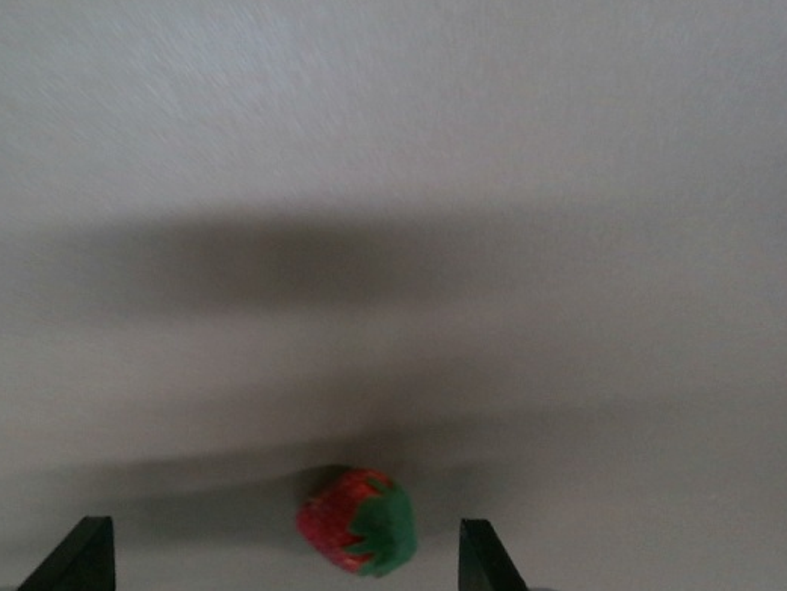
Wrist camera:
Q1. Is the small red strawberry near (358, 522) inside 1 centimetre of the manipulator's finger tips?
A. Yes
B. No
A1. B. No

